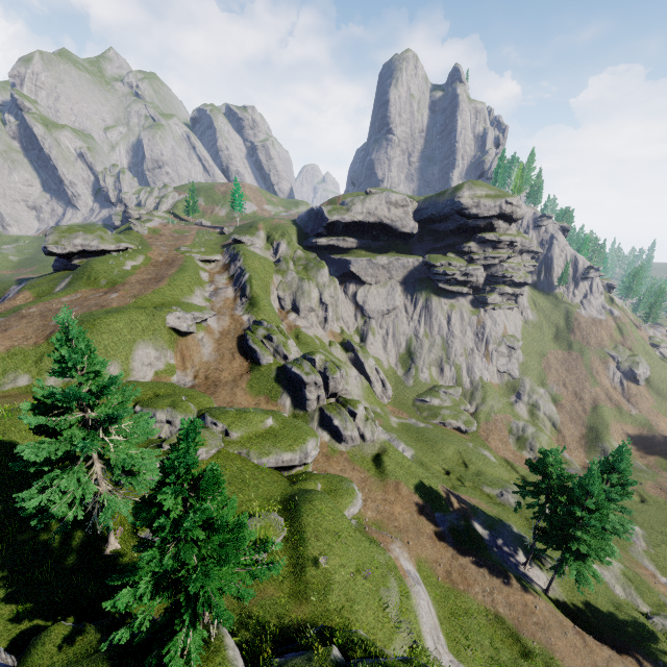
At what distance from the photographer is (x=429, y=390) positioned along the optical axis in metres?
66.3

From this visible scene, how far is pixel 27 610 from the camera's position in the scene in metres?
14.1

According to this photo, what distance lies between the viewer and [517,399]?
69.7 meters

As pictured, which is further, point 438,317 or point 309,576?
point 438,317

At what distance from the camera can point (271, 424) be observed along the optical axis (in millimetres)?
27359

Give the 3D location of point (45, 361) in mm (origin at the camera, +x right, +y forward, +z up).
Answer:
(-29351, 33969, -2813)

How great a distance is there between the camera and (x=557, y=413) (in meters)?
67.8

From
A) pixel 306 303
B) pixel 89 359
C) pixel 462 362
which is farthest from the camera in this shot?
pixel 462 362

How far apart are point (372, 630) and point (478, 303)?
230ft

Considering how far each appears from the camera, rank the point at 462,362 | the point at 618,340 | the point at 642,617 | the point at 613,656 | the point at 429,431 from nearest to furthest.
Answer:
1. the point at 613,656
2. the point at 642,617
3. the point at 429,431
4. the point at 462,362
5. the point at 618,340

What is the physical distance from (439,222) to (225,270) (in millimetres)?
45647

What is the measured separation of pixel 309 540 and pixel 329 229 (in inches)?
2448

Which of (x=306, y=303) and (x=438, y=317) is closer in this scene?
(x=306, y=303)

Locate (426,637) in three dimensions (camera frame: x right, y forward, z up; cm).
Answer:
(540, 1931, -1759)

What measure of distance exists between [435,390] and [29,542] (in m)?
60.6

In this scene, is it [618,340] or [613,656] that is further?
[618,340]

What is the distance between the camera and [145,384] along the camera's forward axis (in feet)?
101

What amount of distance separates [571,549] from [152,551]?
31.6 meters

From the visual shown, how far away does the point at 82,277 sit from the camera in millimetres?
48969

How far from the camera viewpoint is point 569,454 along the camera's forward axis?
6222 cm

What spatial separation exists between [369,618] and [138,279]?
49.9 m

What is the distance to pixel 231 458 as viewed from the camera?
78.9 ft

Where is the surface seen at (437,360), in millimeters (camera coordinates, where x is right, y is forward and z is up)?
(21804, 70125, -5588)
